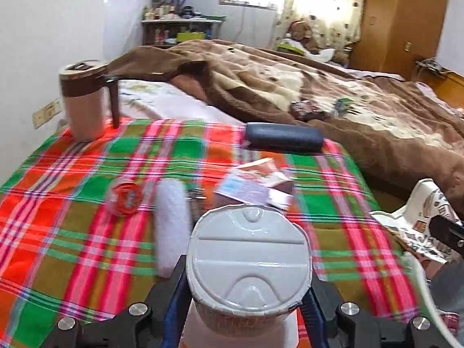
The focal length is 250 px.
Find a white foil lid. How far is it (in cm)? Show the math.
Position in the image: (249, 260)
Edge pixels: (186, 260), (311, 260)
Apparent size = 311 - 186 = 125 px
Real size ≈ 4.5 cm
Depth = focal length * real size / apparent size = 250 * 4.5 / 125 = 9.0 cm
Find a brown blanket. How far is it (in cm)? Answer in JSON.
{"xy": [402, 138], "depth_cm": 70.6}
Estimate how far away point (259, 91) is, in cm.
85.4
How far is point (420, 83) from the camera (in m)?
1.464
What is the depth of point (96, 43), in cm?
128.5
